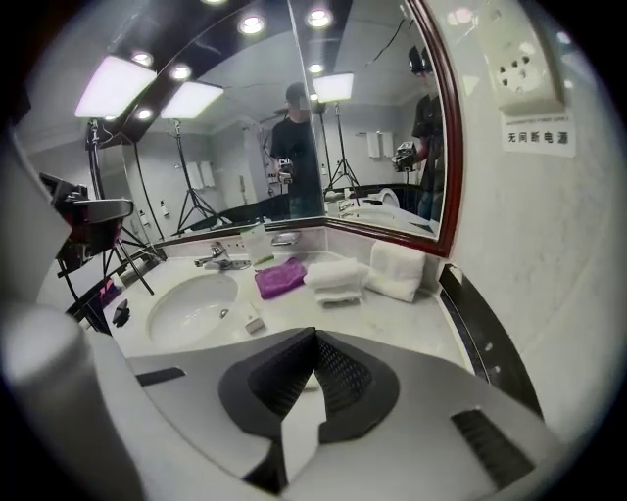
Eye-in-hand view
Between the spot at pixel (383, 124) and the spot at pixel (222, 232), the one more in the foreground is the spot at pixel (222, 232).
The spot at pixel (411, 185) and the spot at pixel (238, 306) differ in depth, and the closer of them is the spot at pixel (238, 306).
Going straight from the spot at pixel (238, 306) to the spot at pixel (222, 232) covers 0.42m.
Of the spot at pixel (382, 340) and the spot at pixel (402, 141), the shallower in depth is the spot at pixel (382, 340).
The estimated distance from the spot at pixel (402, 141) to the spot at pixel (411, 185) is 0.69m.
